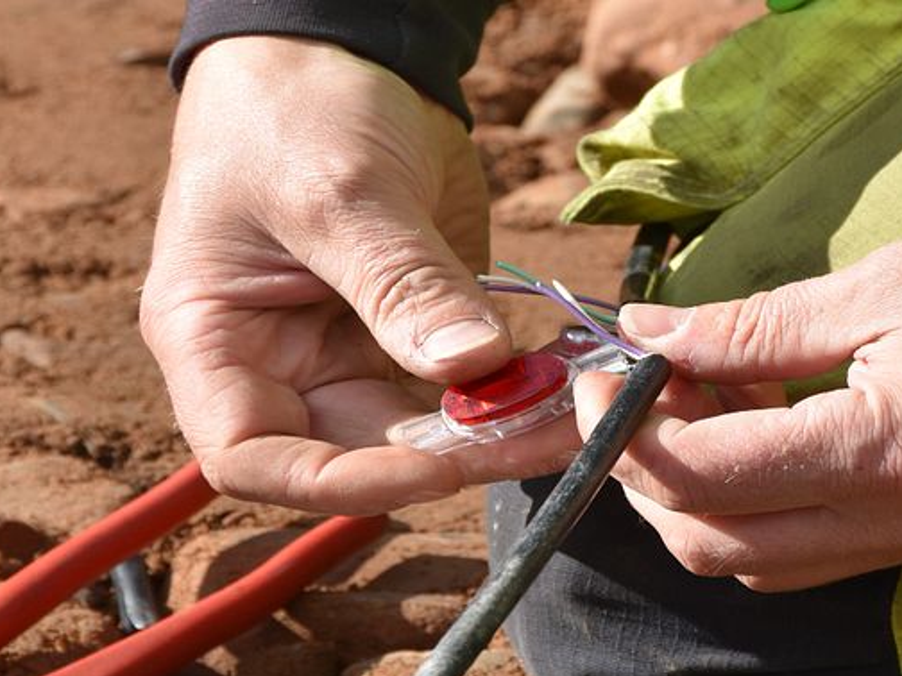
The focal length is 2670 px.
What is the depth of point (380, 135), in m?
0.599
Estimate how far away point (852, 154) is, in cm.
63.5
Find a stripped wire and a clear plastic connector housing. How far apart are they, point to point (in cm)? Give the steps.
Stripped wire: at (564, 303), depth ~ 56.4 cm
Clear plastic connector housing: at (510, 396), depth ~ 54.5 cm
Offset in the image plane ~ 2.2 cm
Depth offset = 56.4 - 54.5 = 1.9 cm
Straight-line distance = sqrt(offset in the image plane**2 + depth offset**2) = sqrt(2.2**2 + 1.9**2) = 2.9 cm
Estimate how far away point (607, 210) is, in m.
0.679
